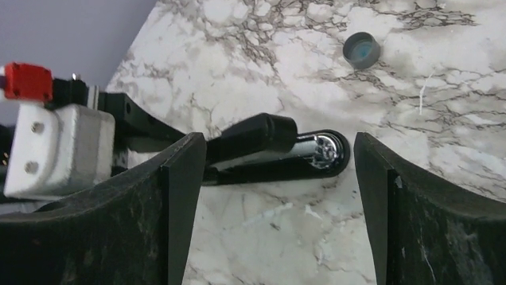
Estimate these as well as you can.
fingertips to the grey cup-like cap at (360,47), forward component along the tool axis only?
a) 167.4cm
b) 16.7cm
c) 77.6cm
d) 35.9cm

b)

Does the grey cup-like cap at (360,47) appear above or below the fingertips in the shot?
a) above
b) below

a)

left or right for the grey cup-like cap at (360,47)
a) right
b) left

a)

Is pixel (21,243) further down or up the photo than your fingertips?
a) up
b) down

b)

